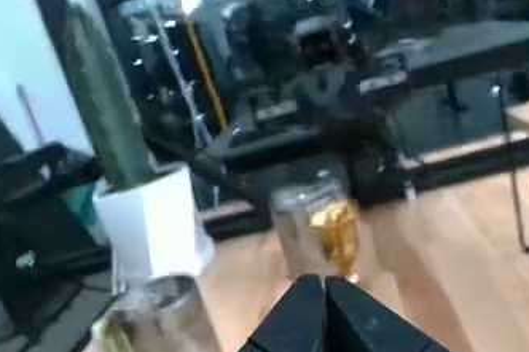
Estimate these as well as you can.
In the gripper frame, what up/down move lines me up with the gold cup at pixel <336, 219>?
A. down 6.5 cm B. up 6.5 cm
A.
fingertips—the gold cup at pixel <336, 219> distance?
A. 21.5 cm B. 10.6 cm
A.
